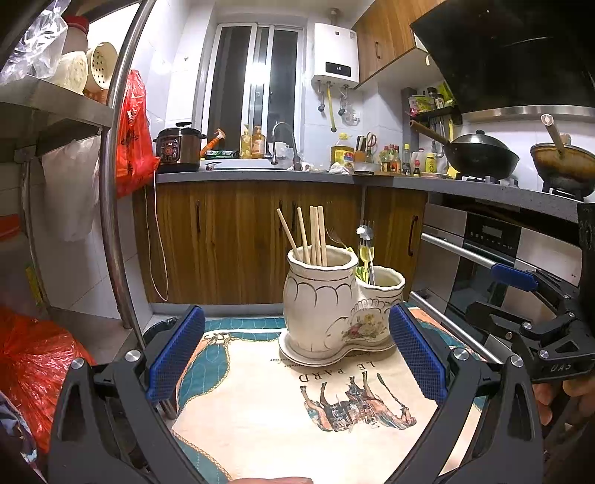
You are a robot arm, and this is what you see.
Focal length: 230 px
depth to the spot at pixel <369, 169> - 1221 mm
the spot at pixel <452, 297> z distance from camera - 577 mm
camera depth of the spot at pixel <367, 323> - 276 mm
camera depth of the spot at pixel <231, 133> - 1569 mm
camera-to-spot at pixel <249, 235> distance - 1109 mm
